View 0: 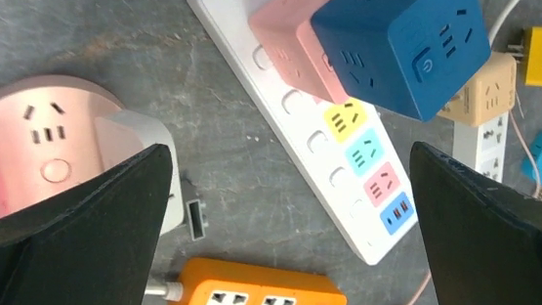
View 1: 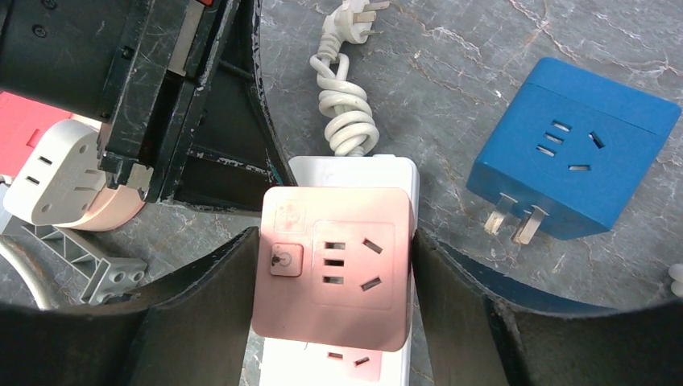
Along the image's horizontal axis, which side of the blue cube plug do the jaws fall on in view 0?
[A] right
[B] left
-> B
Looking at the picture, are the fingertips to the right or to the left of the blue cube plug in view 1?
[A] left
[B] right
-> A
